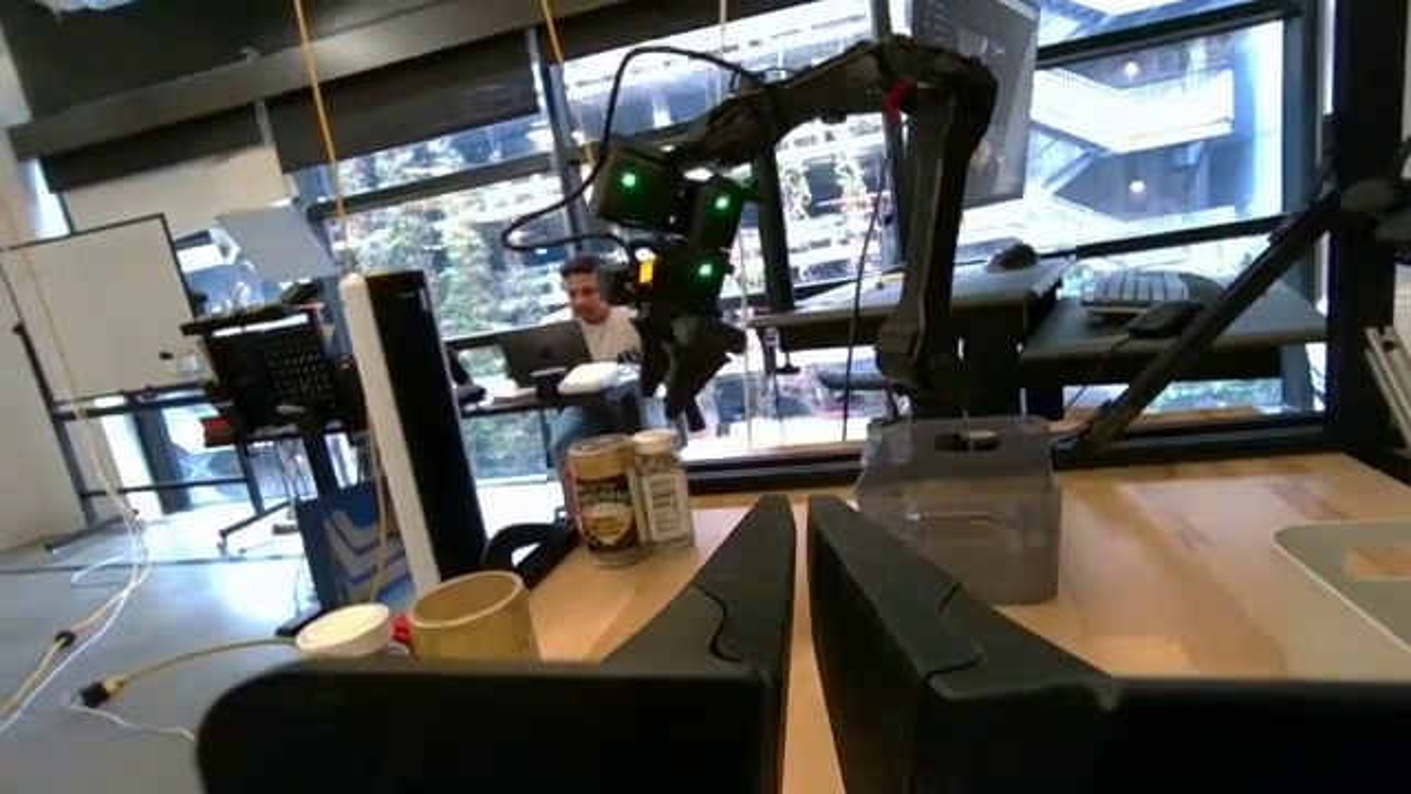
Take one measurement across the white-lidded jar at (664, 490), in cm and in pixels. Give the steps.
Actual size ≈ 10.8 cm
Opposite edges: (654, 431), (673, 544)
Size in the image = √((673 - 654)² + (544 - 431)²) = 115 px
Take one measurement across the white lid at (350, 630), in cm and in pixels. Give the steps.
Actual size ≈ 4.5 cm
Opposite edges: (300, 630), (391, 630)
Size in the image = 391 - 300 = 91 px
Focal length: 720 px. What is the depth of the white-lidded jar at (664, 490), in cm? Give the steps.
Depth = focal length × actual size / size in the image = 720 × 10.8 / 115 = 67.6 cm
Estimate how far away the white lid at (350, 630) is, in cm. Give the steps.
Depth = focal length × actual size / size in the image = 720 × 4.5 / 91 = 35.6 cm
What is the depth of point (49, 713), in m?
2.334
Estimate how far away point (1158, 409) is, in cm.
78.8
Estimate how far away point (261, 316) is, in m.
2.249
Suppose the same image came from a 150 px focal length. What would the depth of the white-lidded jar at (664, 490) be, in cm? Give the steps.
Depth = focal length × actual size / size in the image = 150 × 10.8 / 115 = 14.1 cm
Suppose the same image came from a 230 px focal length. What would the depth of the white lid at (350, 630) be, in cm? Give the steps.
Depth = focal length × actual size / size in the image = 230 × 4.5 / 91 = 11.4 cm
